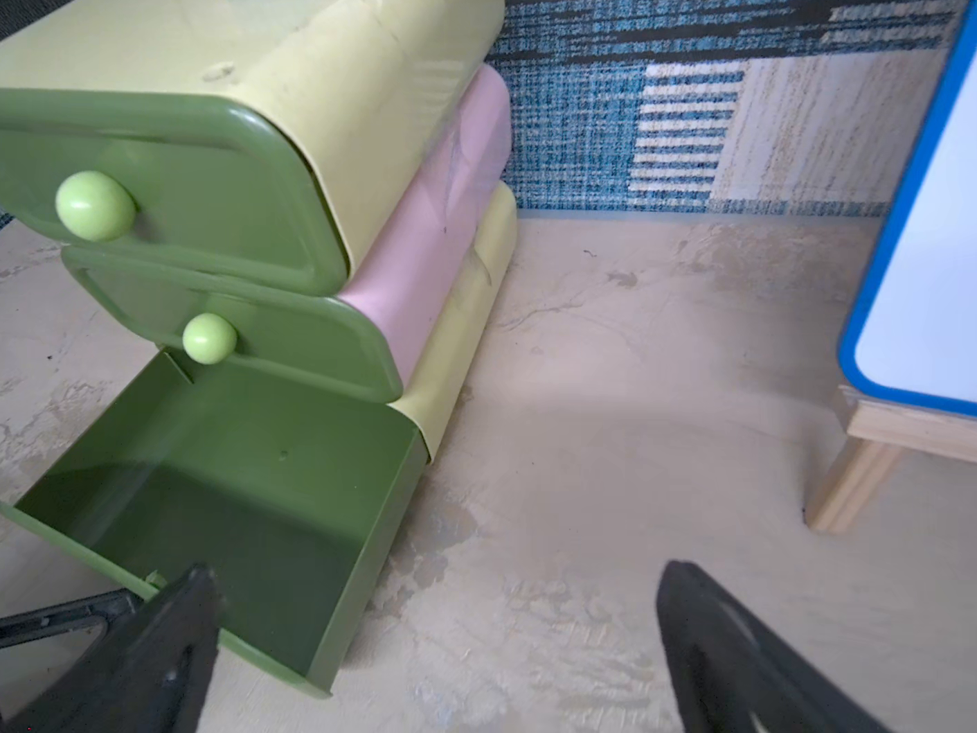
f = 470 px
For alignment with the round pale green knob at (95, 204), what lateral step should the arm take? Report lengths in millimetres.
left 129 mm

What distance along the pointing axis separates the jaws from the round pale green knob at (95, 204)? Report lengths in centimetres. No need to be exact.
11 cm

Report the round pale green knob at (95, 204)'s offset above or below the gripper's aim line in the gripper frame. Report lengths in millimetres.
up 49 mm

